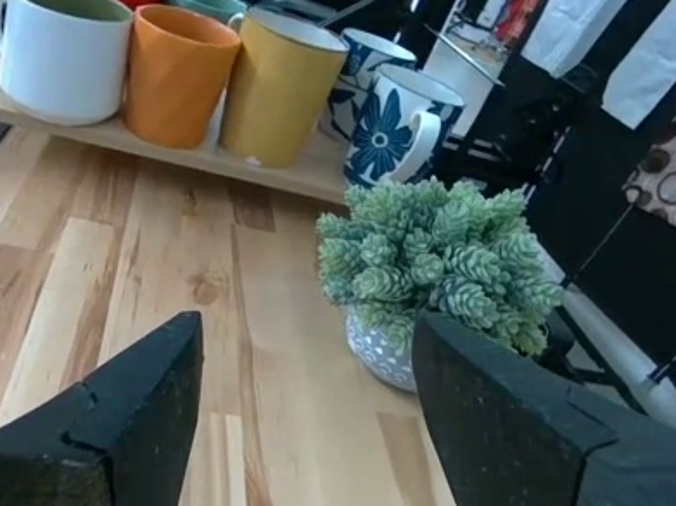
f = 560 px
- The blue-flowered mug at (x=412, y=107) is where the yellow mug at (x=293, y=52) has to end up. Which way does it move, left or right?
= right
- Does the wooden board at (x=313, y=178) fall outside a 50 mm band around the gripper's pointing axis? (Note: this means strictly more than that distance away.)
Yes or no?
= yes
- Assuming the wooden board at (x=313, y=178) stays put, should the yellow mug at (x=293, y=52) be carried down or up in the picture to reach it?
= down
